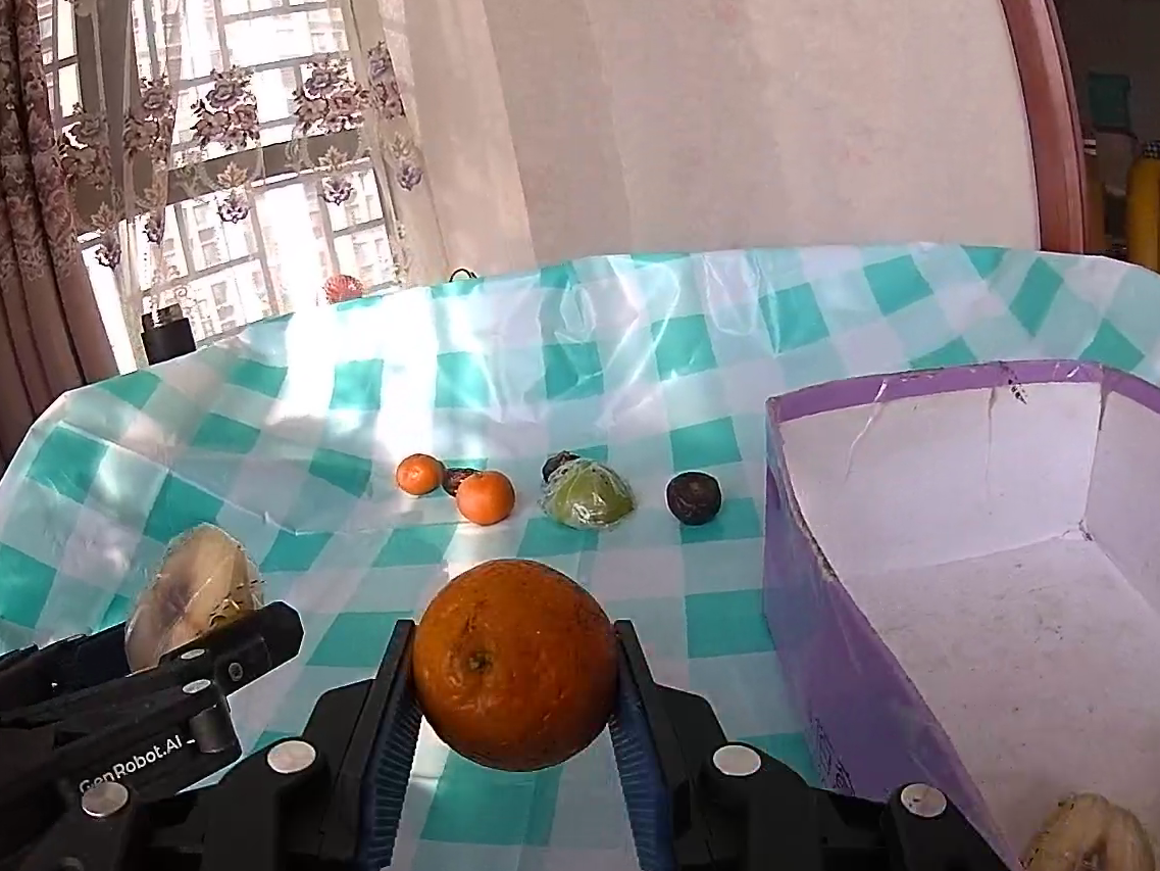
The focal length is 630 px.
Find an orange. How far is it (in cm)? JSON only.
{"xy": [510, 648], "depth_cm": 9.7}
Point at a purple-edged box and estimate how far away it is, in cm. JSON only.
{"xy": [1031, 580], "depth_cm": 26.7}
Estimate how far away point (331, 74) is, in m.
1.111
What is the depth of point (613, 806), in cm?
23.2
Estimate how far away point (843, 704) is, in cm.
16.0
